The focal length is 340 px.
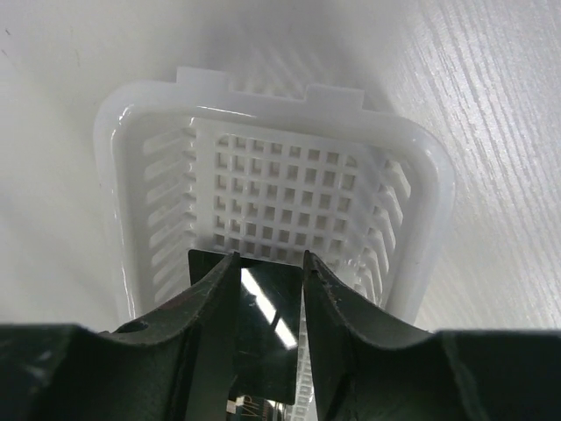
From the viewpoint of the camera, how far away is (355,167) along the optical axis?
131 mm

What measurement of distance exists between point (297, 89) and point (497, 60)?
66 mm

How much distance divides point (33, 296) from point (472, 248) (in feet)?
0.819

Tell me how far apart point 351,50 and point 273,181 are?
5.5 cm

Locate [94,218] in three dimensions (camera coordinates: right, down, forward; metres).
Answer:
(-0.096, 0.003, 0.176)

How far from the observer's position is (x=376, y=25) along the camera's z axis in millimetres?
112

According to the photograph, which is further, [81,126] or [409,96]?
[81,126]

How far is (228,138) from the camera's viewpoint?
0.137 m

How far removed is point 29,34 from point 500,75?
0.179 m

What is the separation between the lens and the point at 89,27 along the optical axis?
133 mm

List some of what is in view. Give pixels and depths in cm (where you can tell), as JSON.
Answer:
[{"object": "white tray", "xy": [263, 105]}, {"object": "credit cards", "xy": [266, 351], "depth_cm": 16.8}]

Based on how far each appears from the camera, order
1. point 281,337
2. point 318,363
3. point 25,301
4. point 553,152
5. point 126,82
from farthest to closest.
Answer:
point 25,301 → point 281,337 → point 126,82 → point 553,152 → point 318,363

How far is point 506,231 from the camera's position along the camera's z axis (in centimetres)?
13.3

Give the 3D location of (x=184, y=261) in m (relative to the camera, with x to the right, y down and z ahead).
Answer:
(-0.042, 0.021, 0.149)

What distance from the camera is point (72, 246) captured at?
0.188 m

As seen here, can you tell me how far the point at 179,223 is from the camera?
0.144m

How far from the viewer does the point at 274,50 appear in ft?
0.400
